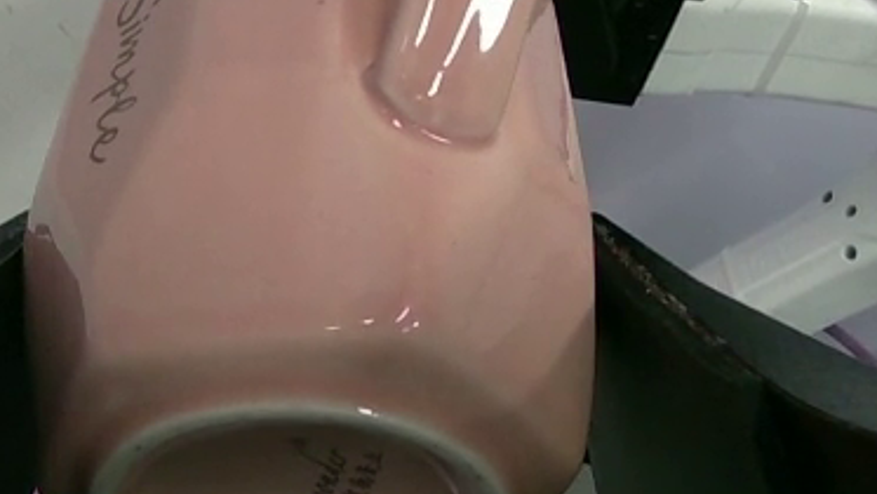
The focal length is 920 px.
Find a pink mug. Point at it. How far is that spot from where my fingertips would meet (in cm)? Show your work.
Where the fingertips would meet: pixel (322, 226), depth ≈ 14.9 cm
Pink mug: pixel (311, 217), depth ≈ 9.4 cm
Forward = object depth - fingertip depth = 9.4 - 14.9 = -5.5 cm
Right of the fingertips ≈ 0.1 cm
Down from the fingertips ≈ -0.7 cm
Straight-line distance = √(forward² + right² + down²) = √((-5.5)² + 0.1² + (-0.7)²) = 5.5 cm
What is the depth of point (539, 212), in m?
0.105
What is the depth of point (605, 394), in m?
0.128
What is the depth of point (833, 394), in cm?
7.6
